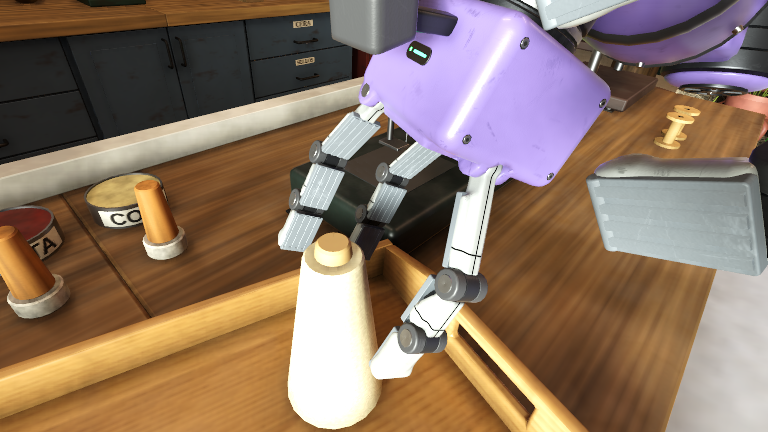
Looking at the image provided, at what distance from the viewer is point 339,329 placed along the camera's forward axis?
22.9cm

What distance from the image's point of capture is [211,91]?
1.715 metres

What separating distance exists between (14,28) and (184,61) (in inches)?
19.47

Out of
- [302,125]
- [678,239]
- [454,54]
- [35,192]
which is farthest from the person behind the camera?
[302,125]

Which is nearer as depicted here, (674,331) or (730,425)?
(674,331)

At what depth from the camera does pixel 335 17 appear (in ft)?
0.450

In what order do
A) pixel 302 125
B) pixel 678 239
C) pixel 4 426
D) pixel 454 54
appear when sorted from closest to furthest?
pixel 678 239 < pixel 454 54 < pixel 4 426 < pixel 302 125

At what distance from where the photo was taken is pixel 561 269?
43.5 centimetres

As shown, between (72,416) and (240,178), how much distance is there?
13.32 inches

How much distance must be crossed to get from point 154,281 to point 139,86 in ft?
4.730

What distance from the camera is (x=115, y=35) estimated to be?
1.381 m

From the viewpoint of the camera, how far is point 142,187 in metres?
0.372

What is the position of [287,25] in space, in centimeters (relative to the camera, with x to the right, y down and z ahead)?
(-46.1, -91.0, 186.6)

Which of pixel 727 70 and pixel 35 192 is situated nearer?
pixel 727 70

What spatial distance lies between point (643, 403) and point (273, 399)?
290 mm

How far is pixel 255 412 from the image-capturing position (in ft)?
0.912

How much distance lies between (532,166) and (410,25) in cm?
8.5

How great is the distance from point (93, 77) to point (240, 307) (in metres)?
1.513

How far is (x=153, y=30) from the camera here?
1458 mm

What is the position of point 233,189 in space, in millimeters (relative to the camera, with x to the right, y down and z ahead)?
(-202, -36, 524)

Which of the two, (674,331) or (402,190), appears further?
(674,331)

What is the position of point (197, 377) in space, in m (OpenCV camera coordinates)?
(-0.141, 0.123, 0.296)

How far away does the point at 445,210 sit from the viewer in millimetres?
451
